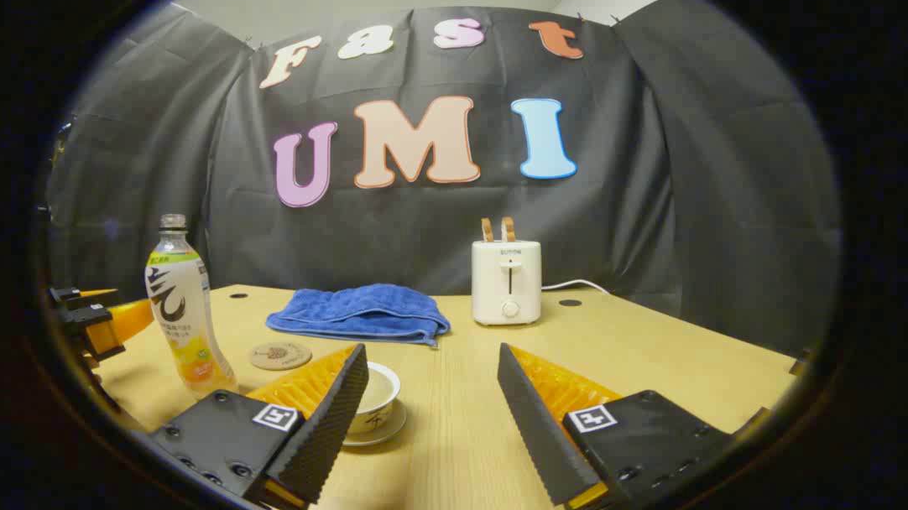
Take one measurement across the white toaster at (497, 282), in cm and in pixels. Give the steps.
Actual size ≈ 12.9 cm
Opposite edges: (472, 282), (540, 282)
Apparent size = 540 - 472 = 68 px
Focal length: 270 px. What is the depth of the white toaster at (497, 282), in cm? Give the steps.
Depth = focal length * actual size / apparent size = 270 * 12.9 / 68 = 51.2 cm
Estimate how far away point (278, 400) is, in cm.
7.6
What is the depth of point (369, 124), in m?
0.80
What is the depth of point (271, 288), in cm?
78.5
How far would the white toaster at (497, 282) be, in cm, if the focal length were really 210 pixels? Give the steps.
Depth = focal length * actual size / apparent size = 210 * 12.9 / 68 = 39.8 cm
